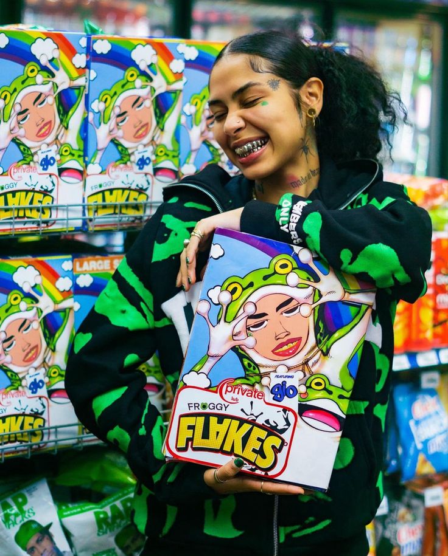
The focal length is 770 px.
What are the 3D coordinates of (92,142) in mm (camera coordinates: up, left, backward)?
(292, 284, -1659)

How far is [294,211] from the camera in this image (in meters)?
1.37

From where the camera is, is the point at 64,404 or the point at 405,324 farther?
the point at 405,324

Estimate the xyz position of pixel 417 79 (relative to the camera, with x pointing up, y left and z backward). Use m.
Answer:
(1.10, -1.07, -4.24)

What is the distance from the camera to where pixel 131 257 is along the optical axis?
58.8 inches

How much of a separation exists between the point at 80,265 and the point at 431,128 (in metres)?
3.07

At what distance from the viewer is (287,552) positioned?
1.45 m

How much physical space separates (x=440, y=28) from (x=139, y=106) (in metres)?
2.92

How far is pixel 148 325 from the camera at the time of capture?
1.48 meters

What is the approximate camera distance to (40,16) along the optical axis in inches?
118

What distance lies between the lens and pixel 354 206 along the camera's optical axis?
1.52 m

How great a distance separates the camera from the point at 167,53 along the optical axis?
172 cm

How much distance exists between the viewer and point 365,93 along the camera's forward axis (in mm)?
1663

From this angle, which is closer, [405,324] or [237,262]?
[237,262]

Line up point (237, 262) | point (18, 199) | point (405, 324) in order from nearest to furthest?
point (237, 262)
point (18, 199)
point (405, 324)

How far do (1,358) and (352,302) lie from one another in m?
0.74

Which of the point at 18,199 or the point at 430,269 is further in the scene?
the point at 430,269

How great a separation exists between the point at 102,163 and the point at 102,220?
0.41 ft

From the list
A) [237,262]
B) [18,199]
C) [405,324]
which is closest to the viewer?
[237,262]

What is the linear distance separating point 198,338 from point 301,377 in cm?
19

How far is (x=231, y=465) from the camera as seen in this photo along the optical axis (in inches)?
50.1

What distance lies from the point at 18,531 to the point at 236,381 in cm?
74

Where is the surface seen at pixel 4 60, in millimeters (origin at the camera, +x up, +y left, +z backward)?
(431, 434, -1522)
